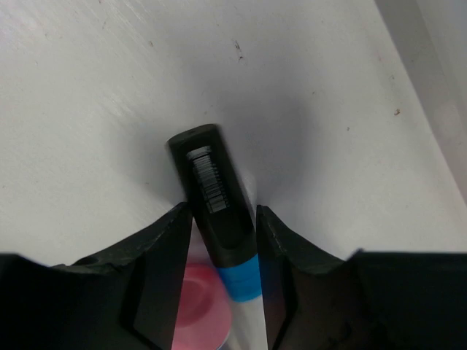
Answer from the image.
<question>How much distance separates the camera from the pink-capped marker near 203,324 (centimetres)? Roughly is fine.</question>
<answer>Maybe 15cm.</answer>
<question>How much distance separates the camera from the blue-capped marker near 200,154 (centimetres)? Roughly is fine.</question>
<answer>Maybe 12cm.</answer>
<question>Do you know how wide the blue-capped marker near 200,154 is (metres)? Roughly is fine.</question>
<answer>I'd put it at 0.03m.</answer>
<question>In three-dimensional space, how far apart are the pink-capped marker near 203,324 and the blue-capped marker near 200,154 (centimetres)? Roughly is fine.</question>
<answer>They're about 9cm apart.</answer>
